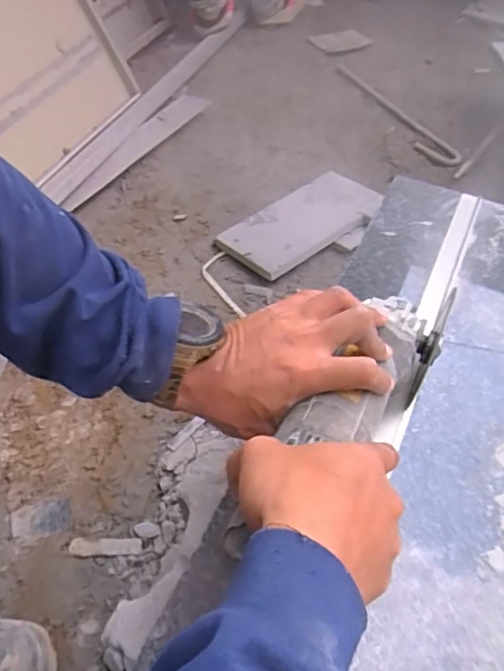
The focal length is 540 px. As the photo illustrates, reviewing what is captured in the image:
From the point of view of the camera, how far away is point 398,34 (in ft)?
4.63

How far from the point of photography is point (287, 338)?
13.94 inches

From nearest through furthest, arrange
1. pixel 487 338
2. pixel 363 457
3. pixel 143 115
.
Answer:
pixel 363 457 < pixel 487 338 < pixel 143 115

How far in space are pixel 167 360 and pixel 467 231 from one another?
41.3 cm

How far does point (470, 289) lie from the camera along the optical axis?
0.55m

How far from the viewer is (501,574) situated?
0.37m

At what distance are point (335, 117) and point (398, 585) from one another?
104.9 centimetres

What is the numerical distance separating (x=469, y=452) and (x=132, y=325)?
28.4 centimetres

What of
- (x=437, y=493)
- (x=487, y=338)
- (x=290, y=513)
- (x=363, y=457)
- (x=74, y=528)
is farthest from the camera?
(x=74, y=528)

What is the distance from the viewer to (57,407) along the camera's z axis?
27.81 inches

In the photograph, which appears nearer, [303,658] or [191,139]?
[303,658]

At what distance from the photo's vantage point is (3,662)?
47.6 cm

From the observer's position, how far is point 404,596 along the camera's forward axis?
364mm

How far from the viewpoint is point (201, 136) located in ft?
3.67

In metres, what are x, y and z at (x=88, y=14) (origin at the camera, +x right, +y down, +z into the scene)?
(-0.349, -0.687, 1.137)

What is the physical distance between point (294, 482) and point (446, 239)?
1.415 feet

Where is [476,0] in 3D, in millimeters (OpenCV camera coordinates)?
(658, -983, 1559)

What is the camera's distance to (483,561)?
0.38 m

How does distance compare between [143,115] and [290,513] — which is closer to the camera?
[290,513]

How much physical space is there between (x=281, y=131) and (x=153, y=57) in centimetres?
46.8

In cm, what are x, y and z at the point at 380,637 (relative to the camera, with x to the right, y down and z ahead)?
(8.2, 19.2, 34.7)

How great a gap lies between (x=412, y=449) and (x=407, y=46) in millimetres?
1287
